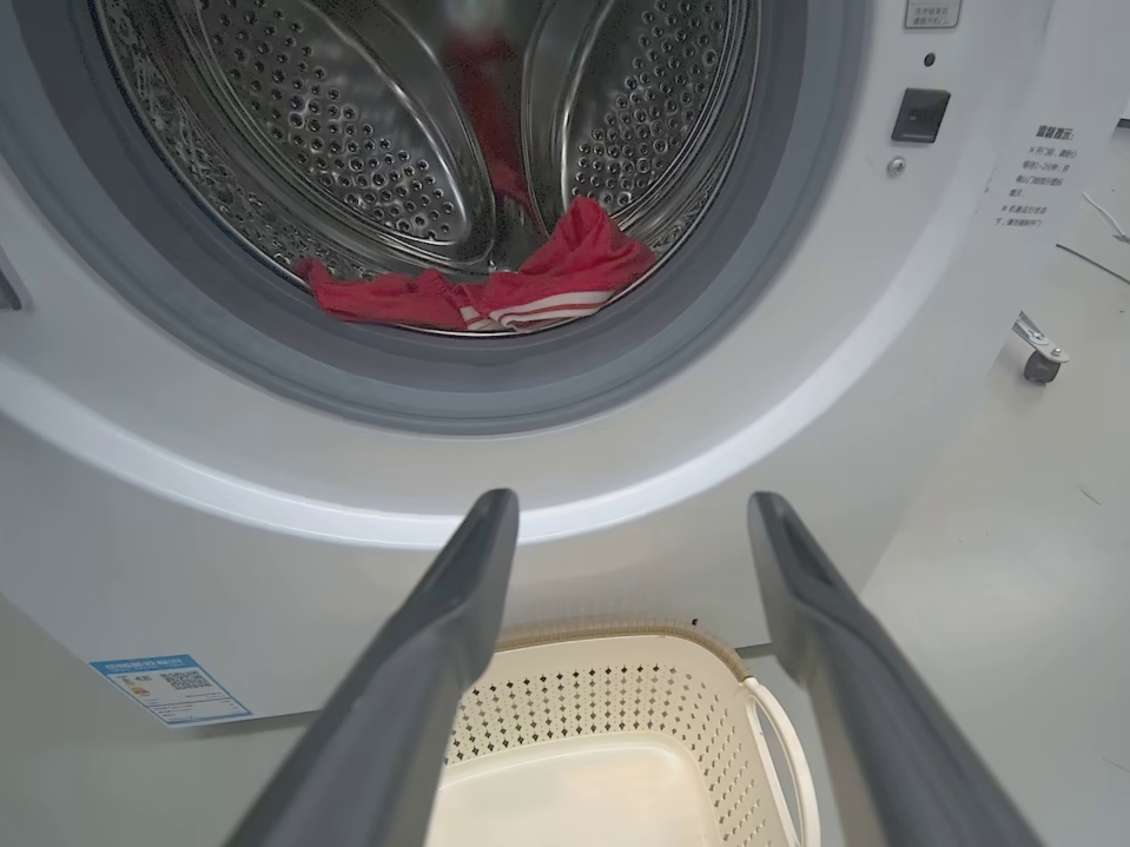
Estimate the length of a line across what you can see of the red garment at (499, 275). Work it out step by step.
True size ~ 17.1 cm
Endpoints: (332, 314), (641, 243)
Apparent size = sqrt((641 - 332)**2 + (314 - 243)**2) = 317 px
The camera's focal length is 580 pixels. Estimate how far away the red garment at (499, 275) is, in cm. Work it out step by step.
Depth = focal length * true size / apparent size = 580 * 17.1 / 317 = 31.3 cm
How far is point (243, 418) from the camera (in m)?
0.27
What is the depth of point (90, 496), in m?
0.26
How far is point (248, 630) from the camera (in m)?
0.35
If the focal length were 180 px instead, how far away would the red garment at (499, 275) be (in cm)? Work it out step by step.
Depth = focal length * true size / apparent size = 180 * 17.1 / 317 = 9.7 cm
